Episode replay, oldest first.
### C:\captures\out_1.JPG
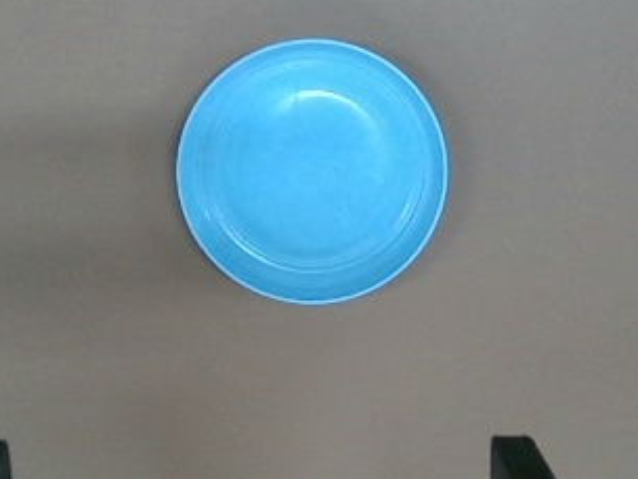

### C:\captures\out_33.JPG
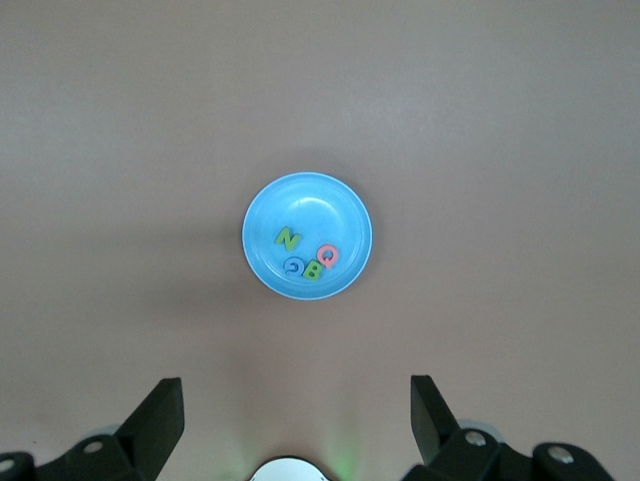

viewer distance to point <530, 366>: 658mm
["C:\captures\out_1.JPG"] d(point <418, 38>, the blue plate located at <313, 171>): 125mm
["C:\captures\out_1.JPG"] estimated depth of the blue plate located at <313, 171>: 613mm
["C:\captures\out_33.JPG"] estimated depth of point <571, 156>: 587mm
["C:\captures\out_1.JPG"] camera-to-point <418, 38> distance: 589mm
